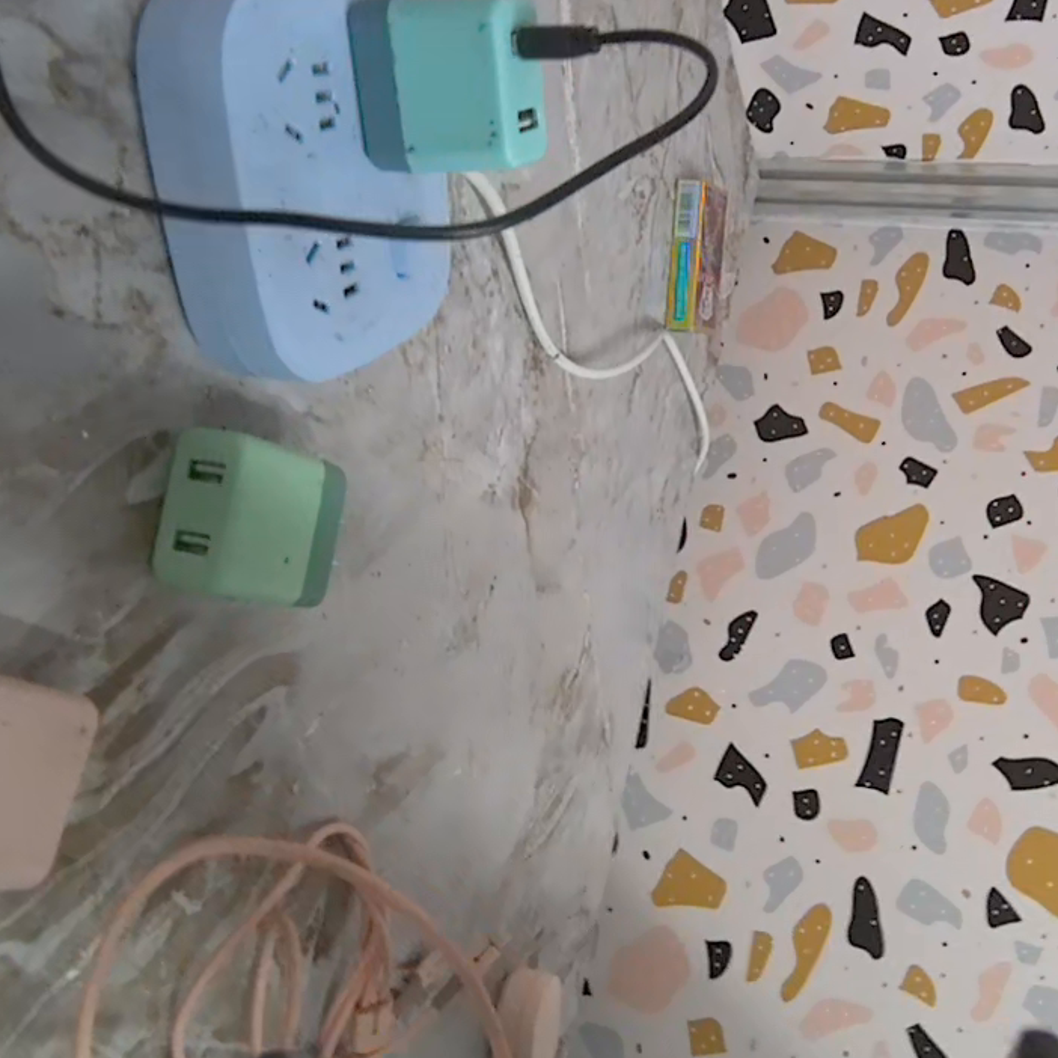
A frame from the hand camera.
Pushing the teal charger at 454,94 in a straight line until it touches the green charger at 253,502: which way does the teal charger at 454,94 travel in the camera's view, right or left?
left
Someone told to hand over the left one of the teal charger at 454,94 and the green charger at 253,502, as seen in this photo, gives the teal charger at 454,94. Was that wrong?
yes
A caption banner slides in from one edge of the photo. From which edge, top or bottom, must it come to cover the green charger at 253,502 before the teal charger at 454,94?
bottom
